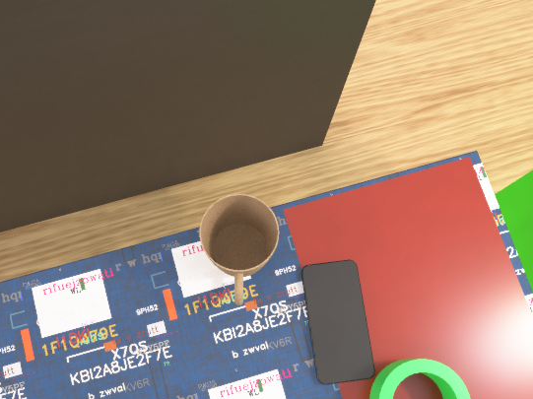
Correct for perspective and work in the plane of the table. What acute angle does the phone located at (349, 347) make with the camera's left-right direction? around 82 deg
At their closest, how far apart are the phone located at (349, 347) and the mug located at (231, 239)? around 5cm
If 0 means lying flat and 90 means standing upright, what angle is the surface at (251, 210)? around 85 deg
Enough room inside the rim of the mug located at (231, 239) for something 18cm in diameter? nope
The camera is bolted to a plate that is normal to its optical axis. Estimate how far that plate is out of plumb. around 74 deg
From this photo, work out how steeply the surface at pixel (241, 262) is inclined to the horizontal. around 0 deg
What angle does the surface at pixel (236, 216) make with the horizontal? around 84 deg
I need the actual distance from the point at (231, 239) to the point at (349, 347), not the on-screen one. around 20cm
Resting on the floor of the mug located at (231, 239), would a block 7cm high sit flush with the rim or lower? yep
